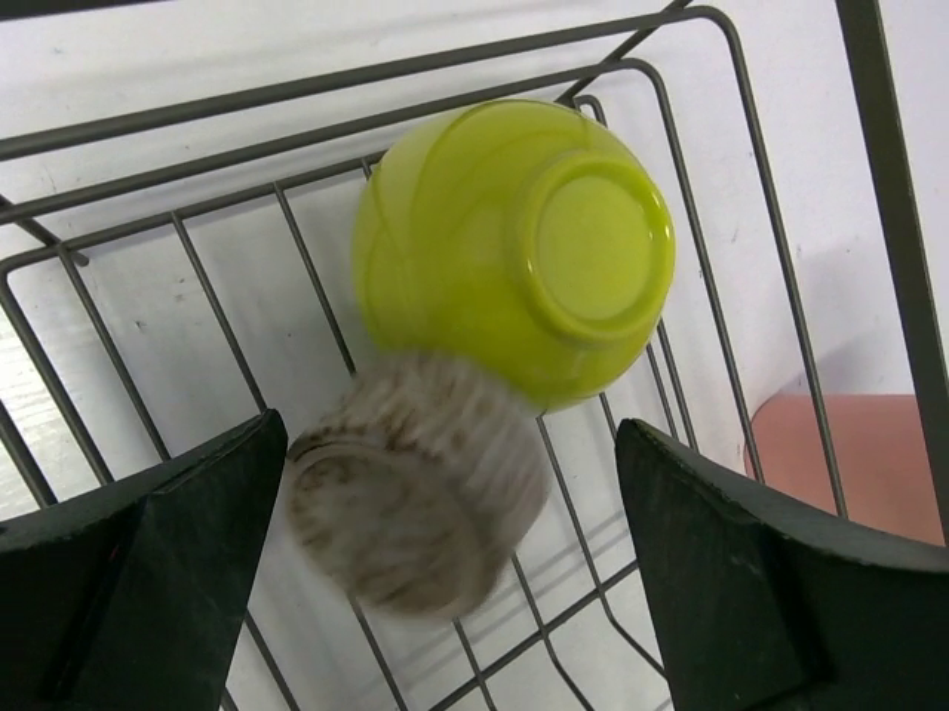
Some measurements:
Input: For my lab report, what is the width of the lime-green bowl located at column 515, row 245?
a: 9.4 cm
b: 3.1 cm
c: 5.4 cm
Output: a
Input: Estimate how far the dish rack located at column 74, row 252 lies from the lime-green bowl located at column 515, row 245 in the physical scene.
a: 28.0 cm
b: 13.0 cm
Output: b
